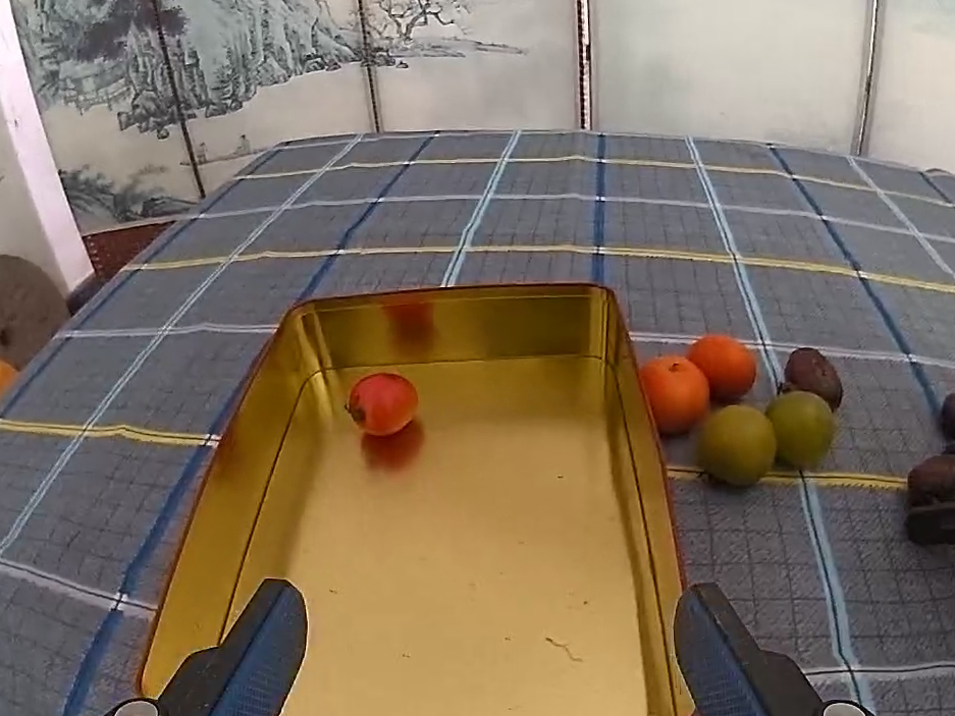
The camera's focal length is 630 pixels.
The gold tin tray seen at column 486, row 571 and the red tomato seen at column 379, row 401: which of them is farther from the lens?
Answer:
the red tomato
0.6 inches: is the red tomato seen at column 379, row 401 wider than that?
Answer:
yes
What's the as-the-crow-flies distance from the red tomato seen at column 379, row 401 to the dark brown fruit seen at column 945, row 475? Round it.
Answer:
11 inches
